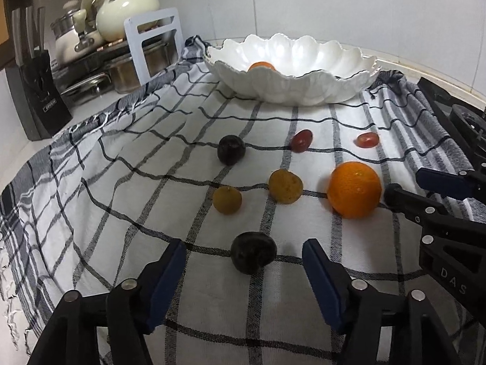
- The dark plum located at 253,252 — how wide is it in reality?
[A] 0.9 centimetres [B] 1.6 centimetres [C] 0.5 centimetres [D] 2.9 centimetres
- D
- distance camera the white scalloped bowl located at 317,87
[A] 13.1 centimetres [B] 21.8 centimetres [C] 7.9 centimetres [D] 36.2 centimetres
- B
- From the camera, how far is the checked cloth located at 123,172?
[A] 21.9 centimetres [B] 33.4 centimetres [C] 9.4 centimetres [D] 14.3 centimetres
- A
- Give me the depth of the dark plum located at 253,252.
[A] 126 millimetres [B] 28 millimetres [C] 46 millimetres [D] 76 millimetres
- A
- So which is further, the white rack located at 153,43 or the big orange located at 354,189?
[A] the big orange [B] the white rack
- B
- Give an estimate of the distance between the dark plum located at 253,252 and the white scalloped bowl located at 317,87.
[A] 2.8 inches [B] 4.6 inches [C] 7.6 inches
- C
